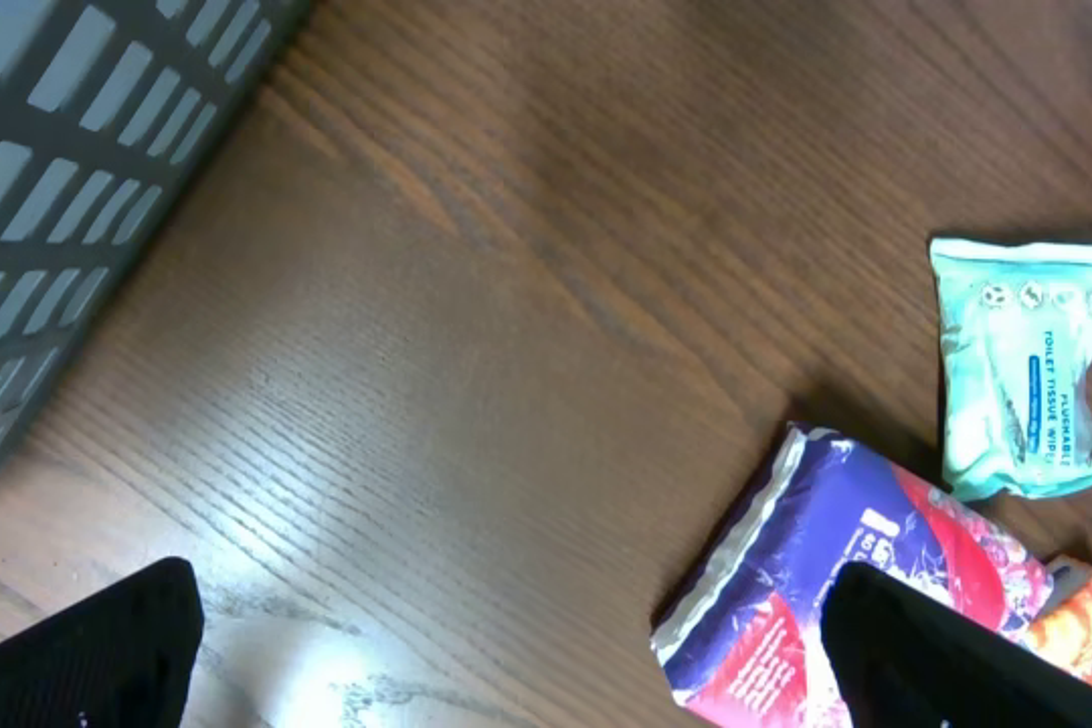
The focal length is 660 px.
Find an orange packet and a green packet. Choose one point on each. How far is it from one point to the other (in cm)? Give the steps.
Orange packet: pixel (1080, 635), depth ≈ 30.7 cm
Green packet: pixel (1032, 294), depth ≈ 29.2 cm
Offset in the image plane ≈ 16.3 cm
Depth offset = 30.7 − 29.2 = 1.5 cm
Total distance = √(offset in the image plane² + depth offset²) = √(16.3² + 1.5²) = 16.4 cm
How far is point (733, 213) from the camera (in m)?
0.308
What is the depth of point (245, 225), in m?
0.292
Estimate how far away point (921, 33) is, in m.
0.305
